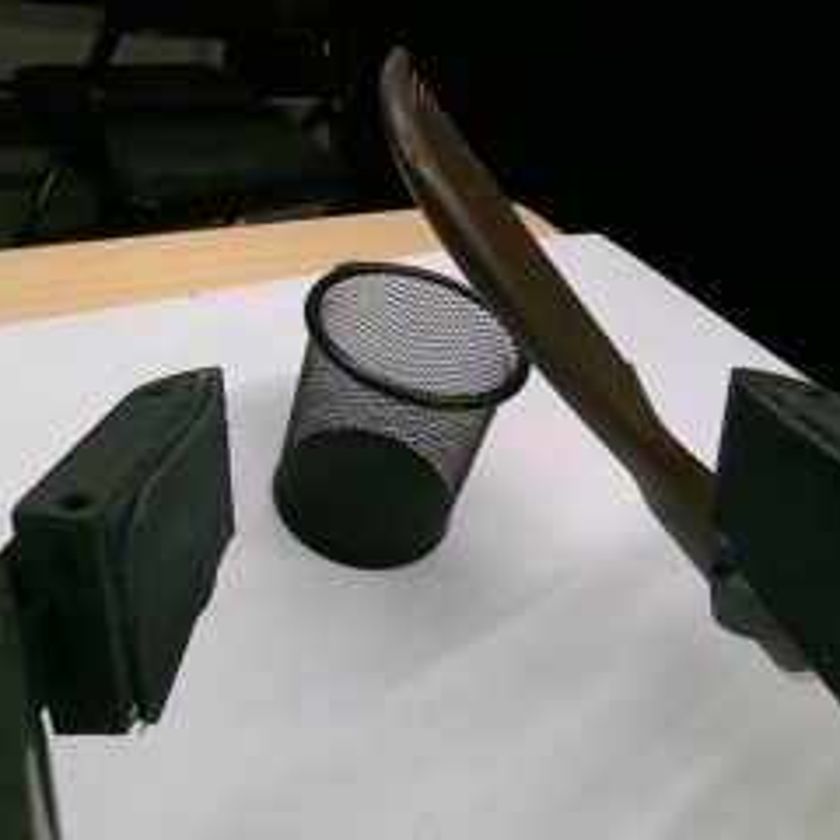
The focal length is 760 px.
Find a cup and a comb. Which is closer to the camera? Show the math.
Cup: at (393, 411), depth: about 27.0 cm
Comb: at (509, 264), depth: about 14.3 cm
Depths: 14.3 < 27.0
Answer: comb
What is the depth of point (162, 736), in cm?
25.0
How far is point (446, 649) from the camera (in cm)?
30.9
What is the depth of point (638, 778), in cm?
28.9
